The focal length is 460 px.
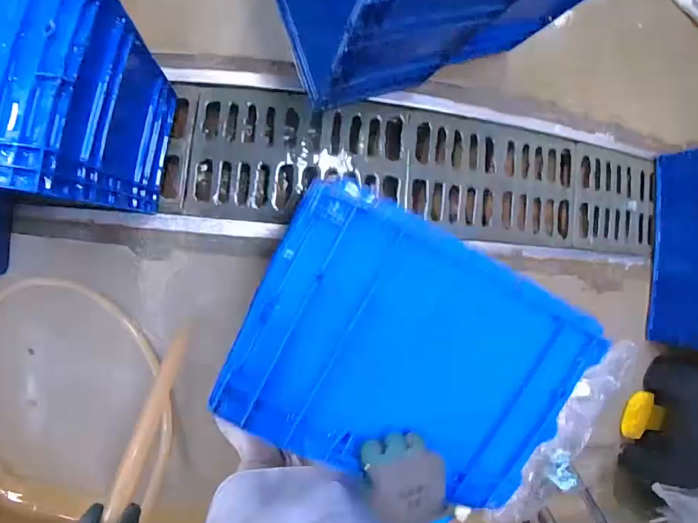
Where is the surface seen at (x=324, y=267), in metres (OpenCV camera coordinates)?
(-0.022, 0.006, 0.426)

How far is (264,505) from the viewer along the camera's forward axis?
60.9cm

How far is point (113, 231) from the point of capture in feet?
3.043

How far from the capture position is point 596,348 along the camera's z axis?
18.75 inches

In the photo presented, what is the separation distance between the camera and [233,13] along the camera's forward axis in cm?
92.6

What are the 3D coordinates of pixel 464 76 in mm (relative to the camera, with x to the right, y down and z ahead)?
(283, -458, 1048)

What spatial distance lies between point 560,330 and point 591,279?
31.64 inches

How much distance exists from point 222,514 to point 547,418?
1.661 feet

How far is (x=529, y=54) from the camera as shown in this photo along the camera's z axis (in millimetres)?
1066

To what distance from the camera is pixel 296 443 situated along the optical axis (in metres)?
0.460

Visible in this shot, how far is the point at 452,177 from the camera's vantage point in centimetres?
107.8

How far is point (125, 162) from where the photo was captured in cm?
68.9

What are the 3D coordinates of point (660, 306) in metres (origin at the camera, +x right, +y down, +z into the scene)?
(0.915, 0.142, 1.131)

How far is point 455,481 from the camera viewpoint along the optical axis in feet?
1.612

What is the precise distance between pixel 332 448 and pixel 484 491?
0.658 feet

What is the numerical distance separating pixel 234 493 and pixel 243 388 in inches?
13.44

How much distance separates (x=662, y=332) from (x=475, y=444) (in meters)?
1.015

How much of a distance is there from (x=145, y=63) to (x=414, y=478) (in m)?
0.714
